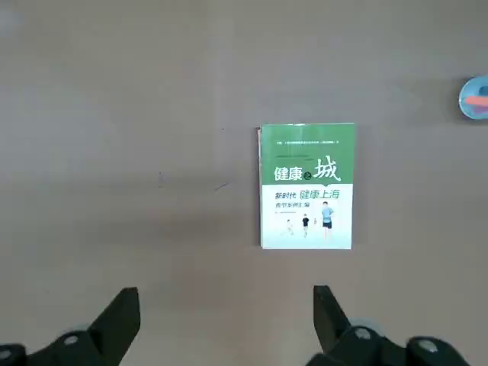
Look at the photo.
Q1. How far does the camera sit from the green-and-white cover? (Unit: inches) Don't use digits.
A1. twenty-two inches

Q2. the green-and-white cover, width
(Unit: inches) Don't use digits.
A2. seven inches

